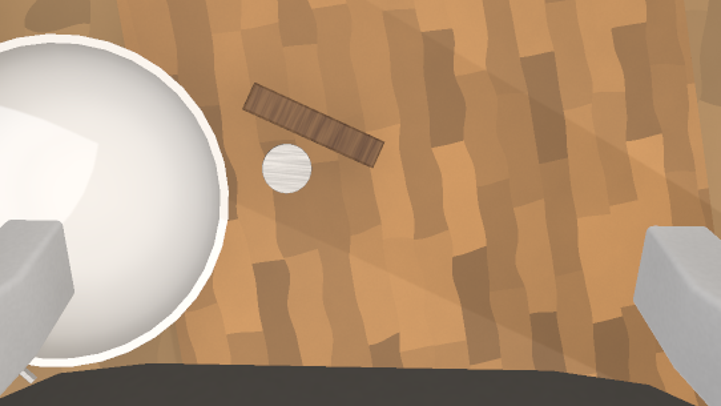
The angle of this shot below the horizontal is 78°.
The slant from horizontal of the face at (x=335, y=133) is 0°.
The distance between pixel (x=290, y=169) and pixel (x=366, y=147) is 36 mm.
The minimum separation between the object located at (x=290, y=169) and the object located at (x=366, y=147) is 4 mm.
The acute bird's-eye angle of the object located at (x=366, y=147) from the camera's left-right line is 25°.
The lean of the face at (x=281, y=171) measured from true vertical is 90°.
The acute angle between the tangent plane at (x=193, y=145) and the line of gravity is 37°.
